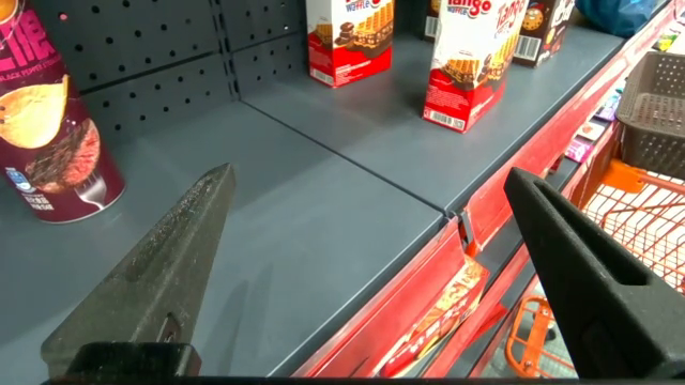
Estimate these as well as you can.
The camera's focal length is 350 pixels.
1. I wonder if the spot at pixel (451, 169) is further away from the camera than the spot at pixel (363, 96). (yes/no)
no
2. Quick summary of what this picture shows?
A gripper with two dark jaws is over a grey store shelf with a red front edge, holding a few snack packages, with a shopping cart off to the right.
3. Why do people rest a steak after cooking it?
Resting lets the juices settle back into the meat so less runs out when it's cut.
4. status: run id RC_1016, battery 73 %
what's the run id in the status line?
The run id is RC_1016.
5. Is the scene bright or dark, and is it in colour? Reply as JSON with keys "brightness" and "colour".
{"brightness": "bright", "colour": true}
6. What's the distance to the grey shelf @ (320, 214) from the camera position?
0.261 m
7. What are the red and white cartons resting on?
They're resting on the grey shelf.
